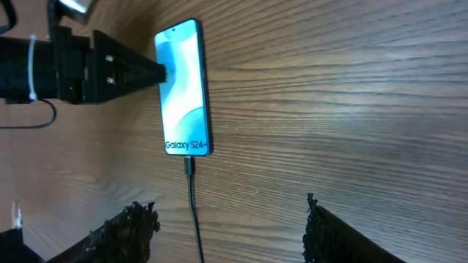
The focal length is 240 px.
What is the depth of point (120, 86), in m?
0.24
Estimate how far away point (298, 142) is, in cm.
22.2
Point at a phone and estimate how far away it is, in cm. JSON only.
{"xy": [179, 39], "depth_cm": 27.7}
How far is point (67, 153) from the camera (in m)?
0.49
